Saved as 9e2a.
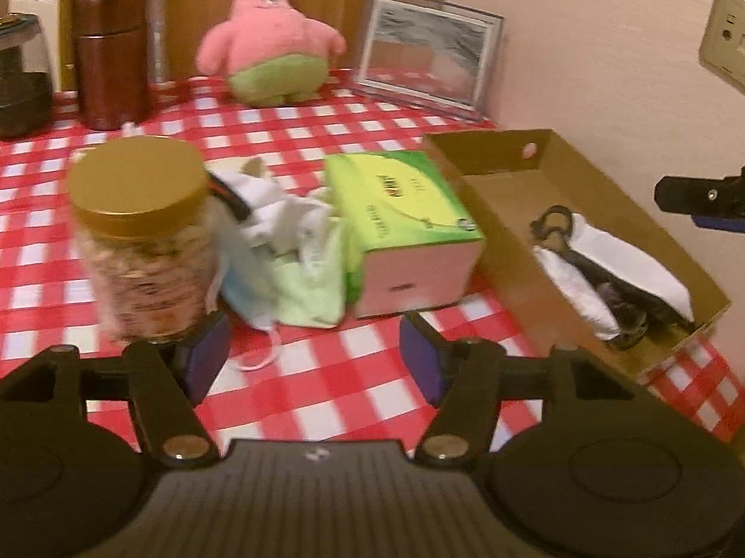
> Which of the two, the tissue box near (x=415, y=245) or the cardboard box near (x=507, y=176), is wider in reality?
cardboard box
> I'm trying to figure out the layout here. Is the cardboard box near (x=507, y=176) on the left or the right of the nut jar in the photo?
right
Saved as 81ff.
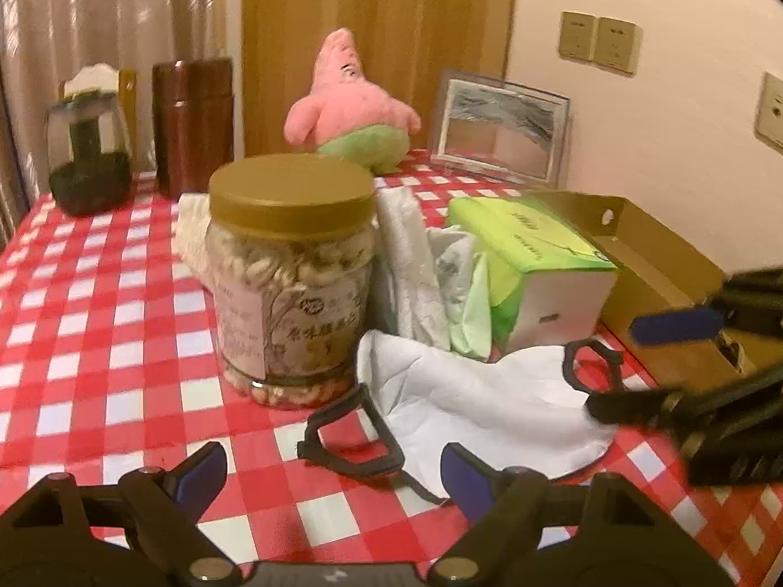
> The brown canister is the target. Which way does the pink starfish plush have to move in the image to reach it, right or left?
left
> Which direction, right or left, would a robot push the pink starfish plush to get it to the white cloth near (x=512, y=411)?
right
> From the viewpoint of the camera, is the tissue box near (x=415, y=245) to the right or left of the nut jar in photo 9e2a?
right
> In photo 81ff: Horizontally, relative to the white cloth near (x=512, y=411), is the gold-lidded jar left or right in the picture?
left
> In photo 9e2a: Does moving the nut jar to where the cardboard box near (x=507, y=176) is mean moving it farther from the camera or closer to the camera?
farther
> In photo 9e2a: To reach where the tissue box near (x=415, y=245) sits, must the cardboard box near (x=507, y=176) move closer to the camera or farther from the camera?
closer
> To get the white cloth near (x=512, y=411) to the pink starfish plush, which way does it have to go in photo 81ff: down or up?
up
